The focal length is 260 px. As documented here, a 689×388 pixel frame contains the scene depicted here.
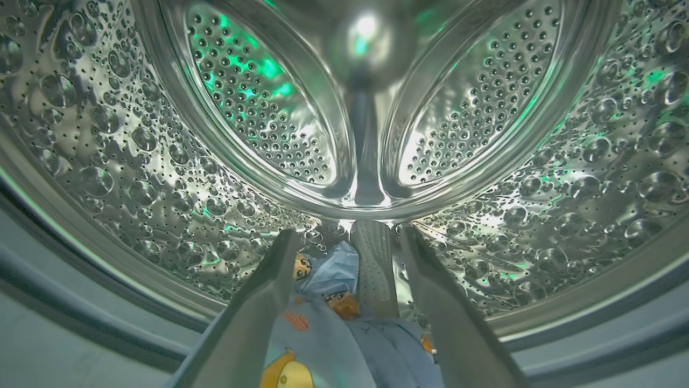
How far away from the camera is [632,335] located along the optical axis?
0.523ft
